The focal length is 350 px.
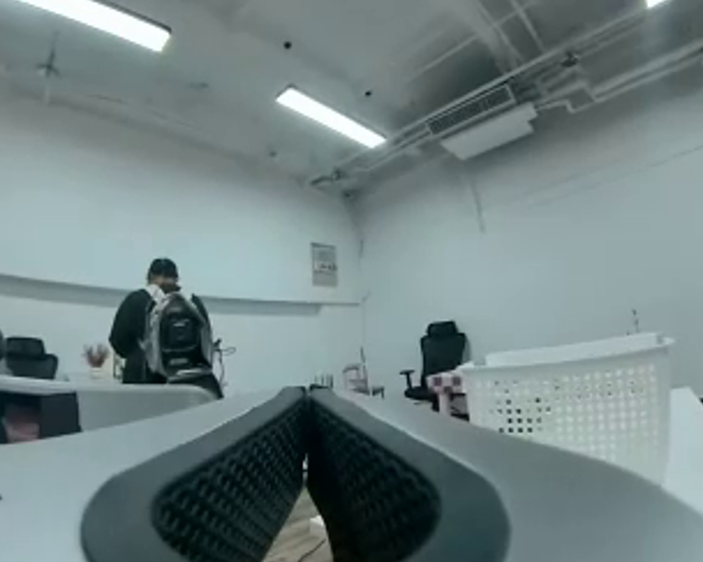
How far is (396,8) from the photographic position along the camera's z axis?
234.9 cm

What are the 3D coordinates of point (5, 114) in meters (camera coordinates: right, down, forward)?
(-2.975, -1.298, 1.918)

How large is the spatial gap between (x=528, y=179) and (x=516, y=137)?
0.472 meters

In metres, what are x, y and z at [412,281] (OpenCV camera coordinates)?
(0.787, 0.010, 4.512)

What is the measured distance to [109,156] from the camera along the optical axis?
2654 millimetres

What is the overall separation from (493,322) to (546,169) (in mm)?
1745

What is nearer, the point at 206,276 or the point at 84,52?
the point at 84,52

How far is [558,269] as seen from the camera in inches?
132.35

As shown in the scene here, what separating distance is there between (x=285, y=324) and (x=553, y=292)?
2.909m

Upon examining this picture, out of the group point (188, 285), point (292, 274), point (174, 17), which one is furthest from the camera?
point (292, 274)

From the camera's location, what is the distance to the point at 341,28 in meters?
2.488

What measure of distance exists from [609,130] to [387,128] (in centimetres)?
247.1

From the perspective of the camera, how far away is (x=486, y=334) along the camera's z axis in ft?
12.680

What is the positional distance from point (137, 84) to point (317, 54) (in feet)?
5.712

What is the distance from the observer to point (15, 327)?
2029mm

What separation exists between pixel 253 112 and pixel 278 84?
46.8cm

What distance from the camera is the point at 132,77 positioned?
243.8 cm

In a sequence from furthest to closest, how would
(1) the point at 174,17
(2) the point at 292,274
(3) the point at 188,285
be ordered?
(2) the point at 292,274 → (3) the point at 188,285 → (1) the point at 174,17

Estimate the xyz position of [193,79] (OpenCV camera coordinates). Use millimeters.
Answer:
(-1463, -1834, 2660)

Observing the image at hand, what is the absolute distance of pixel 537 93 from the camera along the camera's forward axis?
115.91 inches

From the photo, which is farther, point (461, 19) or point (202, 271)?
point (202, 271)

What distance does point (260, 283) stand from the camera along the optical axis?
380.0 cm

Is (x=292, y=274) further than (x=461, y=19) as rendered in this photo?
Yes
